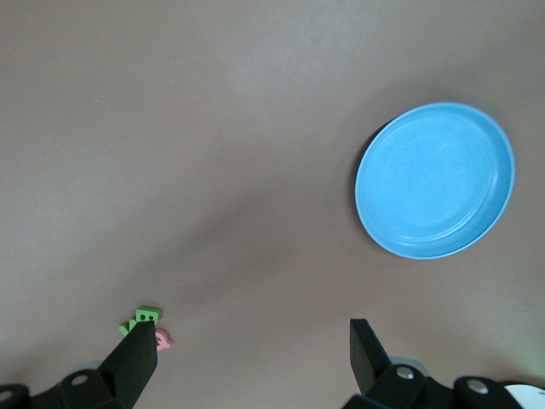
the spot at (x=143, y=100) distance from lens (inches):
15.4
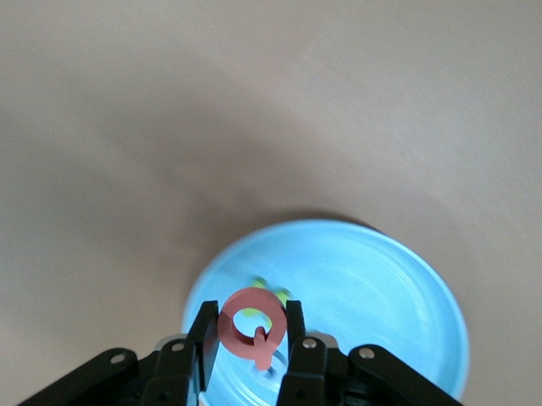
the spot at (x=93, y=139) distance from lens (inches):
9.6
